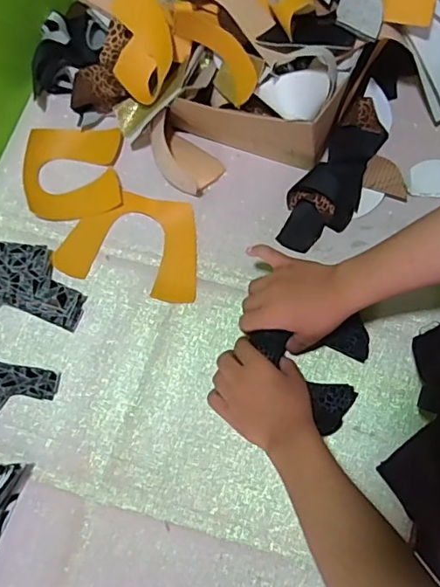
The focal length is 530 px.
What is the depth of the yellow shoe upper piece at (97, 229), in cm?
62.9
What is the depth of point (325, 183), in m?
0.620
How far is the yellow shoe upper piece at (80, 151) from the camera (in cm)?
65.2
